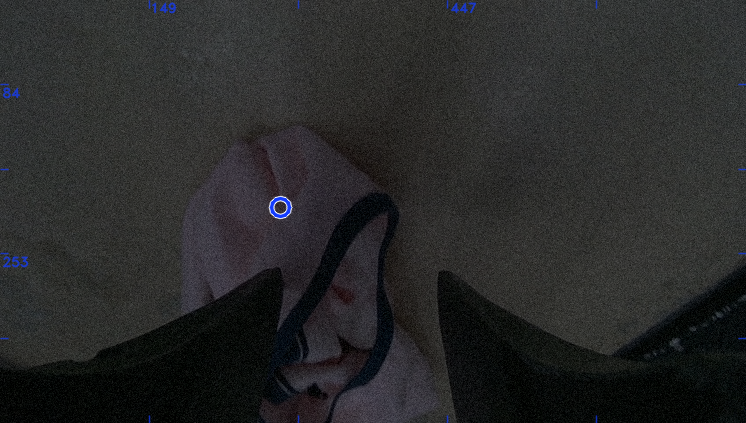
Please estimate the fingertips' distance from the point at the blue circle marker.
4.4cm
